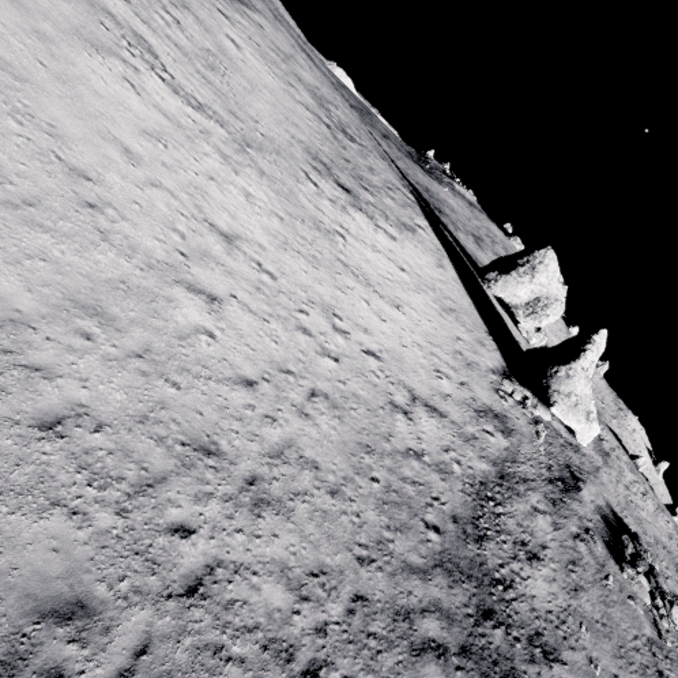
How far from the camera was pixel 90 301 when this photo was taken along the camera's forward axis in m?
9.65

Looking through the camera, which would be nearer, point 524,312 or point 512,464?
point 512,464

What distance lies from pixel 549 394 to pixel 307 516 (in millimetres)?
22108

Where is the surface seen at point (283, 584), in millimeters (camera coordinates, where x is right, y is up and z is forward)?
(-1269, -5583, 9989)

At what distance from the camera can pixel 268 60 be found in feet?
87.2

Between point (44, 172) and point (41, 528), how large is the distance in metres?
8.14

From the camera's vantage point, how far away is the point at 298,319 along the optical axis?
16000mm

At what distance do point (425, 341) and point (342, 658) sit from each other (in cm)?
1583

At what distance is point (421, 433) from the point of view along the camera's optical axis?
18.4m

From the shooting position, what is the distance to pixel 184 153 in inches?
595

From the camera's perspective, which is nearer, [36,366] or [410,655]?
[36,366]

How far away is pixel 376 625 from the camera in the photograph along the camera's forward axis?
1136cm

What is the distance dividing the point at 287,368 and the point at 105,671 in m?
8.85

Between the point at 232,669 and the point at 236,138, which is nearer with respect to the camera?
the point at 232,669

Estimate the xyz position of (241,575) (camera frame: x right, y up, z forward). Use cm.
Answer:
(-209, -503, 932)

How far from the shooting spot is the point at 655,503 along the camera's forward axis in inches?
1508

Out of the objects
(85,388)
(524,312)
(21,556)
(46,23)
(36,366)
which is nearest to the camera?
(21,556)

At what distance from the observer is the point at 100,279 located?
10.1 meters

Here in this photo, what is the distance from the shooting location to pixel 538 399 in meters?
29.1

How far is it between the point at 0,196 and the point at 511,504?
70.1 ft

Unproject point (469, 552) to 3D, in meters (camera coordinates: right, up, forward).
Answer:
(4.64, -7.62, 16.01)

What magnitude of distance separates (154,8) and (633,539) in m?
36.3

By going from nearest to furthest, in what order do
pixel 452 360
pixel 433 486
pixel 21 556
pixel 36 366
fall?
1. pixel 21 556
2. pixel 36 366
3. pixel 433 486
4. pixel 452 360
